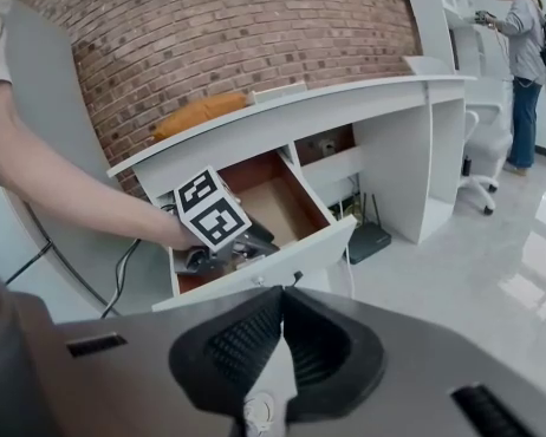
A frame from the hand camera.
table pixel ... x=297, y=97
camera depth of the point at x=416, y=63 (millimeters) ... 595
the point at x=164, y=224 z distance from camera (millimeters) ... 221
